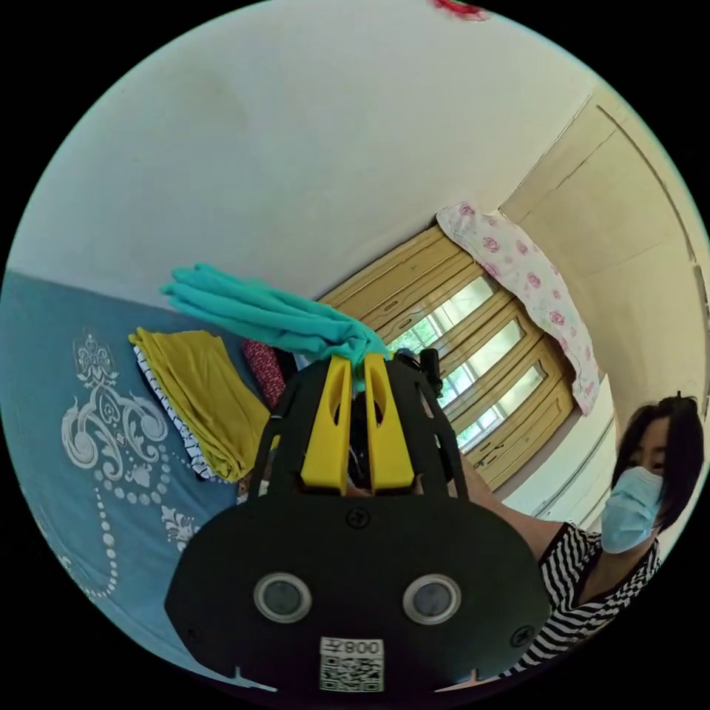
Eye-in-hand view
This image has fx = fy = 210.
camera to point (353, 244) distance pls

120.4 cm

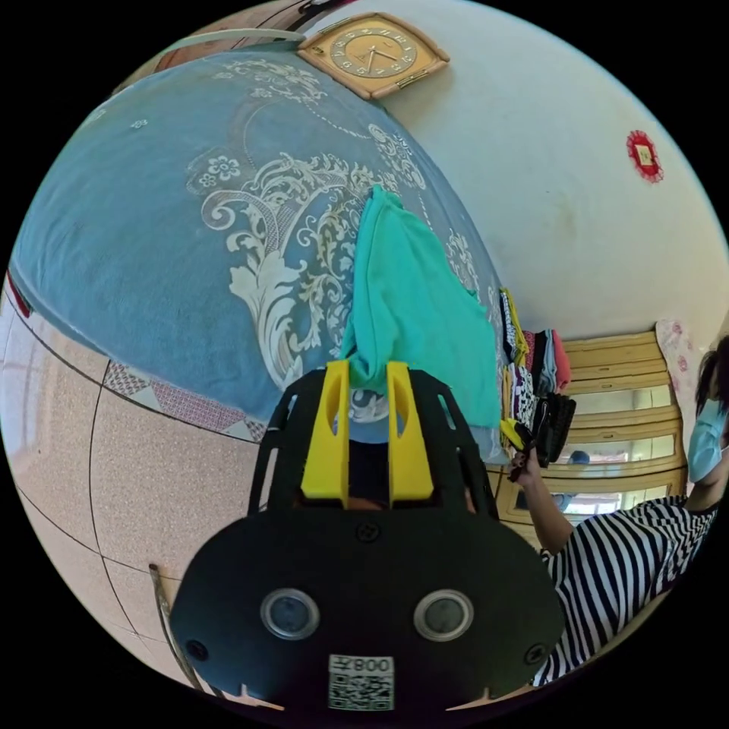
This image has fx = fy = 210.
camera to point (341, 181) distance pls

29.4 cm

